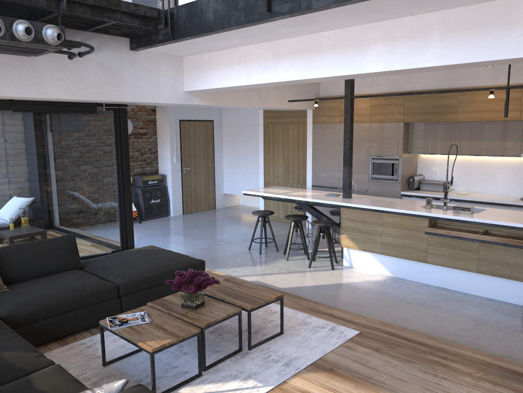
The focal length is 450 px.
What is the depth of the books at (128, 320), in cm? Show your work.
Endpoints: (107, 324), (148, 316)
Actual size ≈ 29.7 cm
Apparent size = √((148 - 107)² + (324 - 316)²) = 42 px
Depth = focal length × actual size / apparent size = 450 × 29.7 / 42 = 318.2 cm
